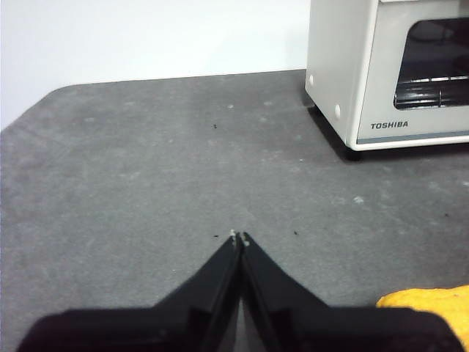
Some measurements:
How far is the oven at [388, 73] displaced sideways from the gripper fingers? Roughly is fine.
15 cm to the right
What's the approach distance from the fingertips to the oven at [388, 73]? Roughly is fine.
24 cm
